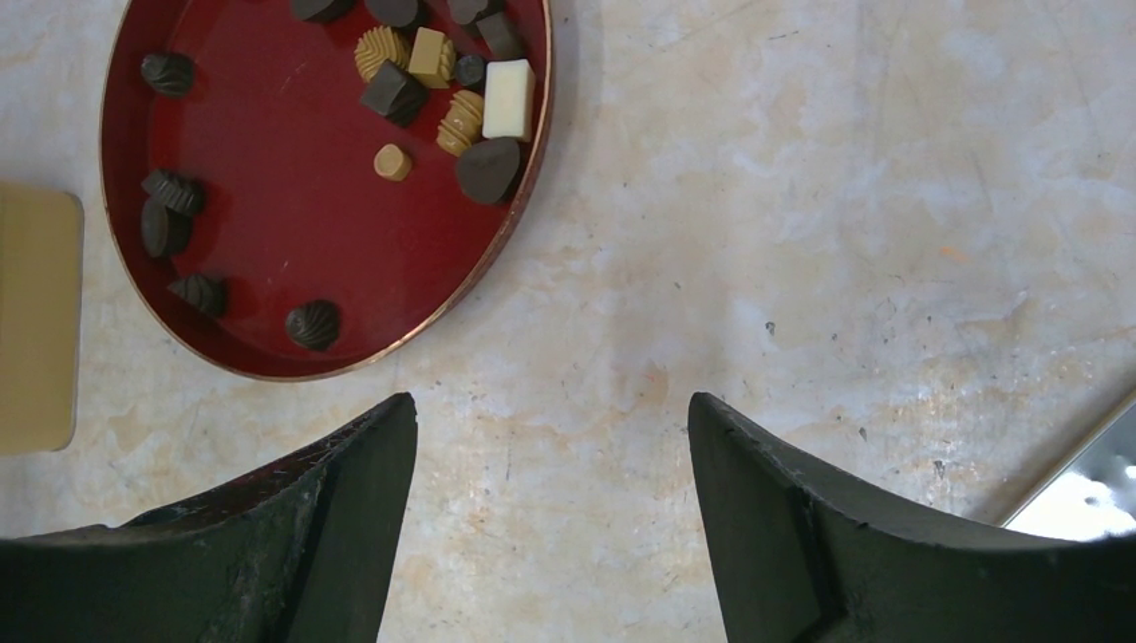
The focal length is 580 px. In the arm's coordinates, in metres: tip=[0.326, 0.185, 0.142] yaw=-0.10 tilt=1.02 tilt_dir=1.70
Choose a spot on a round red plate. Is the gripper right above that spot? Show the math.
Round red plate: at (314, 231)
Spot straight below the gripper: (653, 397)
Error right in the picture ≈ -0.191 m
Error up in the picture ≈ 0.093 m
Picture right, in the arm's axes = (cos(yaw), sin(yaw)) = (cos(-0.10), sin(-0.10)) = (0.995, -0.100)
Picture up, in the arm's axes = (-sin(yaw), cos(yaw)) = (0.100, 0.995)
Move = error right × picture right + error up × picture up = -0.191 × (0.995, -0.100) + 0.093 × (0.100, 0.995) = (-0.181, 0.112) m
Goal = tip + move = (0.326, 0.185) + (-0.181, 0.112) = (0.145, 0.297) m
Distance to move = √((-0.181)² + 0.112²) = 0.213 m
Lined up (within 0.02 m)? 0.213 ≥ 0.02, so no
